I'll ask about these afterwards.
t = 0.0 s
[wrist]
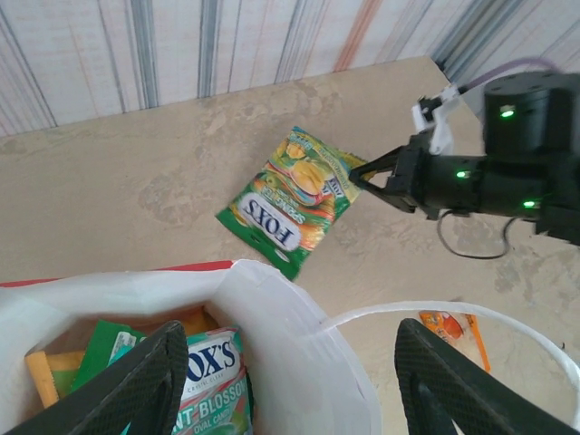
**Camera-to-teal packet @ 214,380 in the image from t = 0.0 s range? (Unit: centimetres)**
26.4 cm.

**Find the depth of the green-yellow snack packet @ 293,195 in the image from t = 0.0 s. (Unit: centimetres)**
44.7 cm.

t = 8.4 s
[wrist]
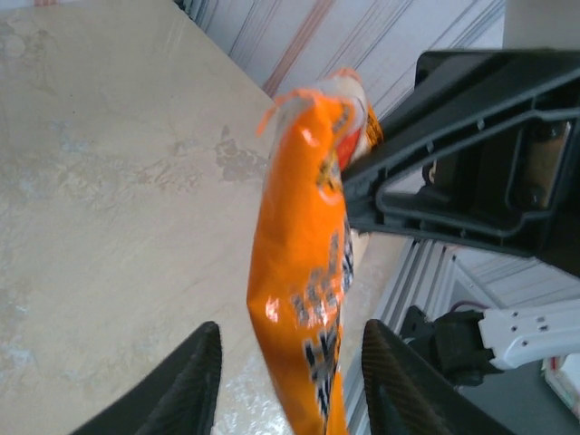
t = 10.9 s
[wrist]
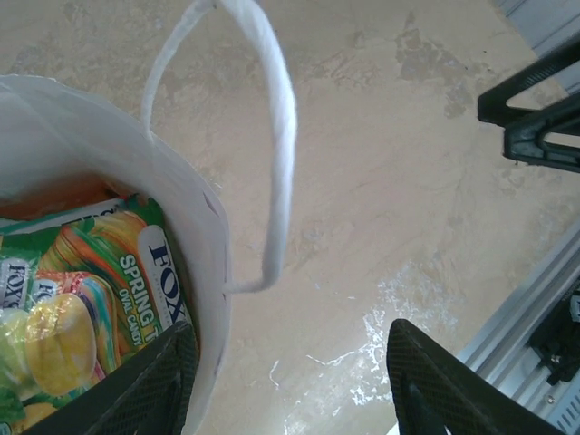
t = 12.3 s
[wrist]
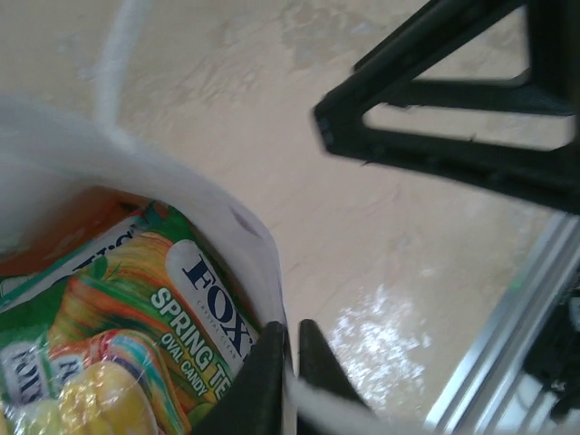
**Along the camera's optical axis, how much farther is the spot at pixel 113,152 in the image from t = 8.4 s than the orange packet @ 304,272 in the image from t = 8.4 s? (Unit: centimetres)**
39.5 cm.

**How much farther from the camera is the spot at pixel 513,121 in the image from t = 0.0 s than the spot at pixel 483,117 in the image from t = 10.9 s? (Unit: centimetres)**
8.6 cm.

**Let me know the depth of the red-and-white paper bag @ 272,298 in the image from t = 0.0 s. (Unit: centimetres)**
22.2 cm.

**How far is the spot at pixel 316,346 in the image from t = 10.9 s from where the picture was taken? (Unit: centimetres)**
39.5 cm.

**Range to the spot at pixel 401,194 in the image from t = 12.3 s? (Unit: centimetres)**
36.9 cm.

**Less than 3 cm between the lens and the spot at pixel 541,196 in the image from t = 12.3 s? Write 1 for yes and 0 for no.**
0

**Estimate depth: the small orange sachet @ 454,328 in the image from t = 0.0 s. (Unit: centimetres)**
47.9 cm.

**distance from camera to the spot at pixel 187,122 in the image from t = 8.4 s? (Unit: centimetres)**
56.7 cm.

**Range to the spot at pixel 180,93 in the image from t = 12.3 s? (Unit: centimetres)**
35.2 cm.

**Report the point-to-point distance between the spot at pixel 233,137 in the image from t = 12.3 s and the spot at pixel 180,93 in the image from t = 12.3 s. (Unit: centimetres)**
6.8 cm.

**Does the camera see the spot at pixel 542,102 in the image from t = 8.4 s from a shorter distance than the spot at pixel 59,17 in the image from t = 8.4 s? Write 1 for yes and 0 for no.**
1

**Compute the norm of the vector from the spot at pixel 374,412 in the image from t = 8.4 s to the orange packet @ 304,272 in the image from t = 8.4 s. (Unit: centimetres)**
4.4 cm.

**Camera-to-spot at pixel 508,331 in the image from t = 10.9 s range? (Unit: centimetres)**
45.6 cm.

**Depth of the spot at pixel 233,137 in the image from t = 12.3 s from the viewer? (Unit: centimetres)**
35.4 cm.

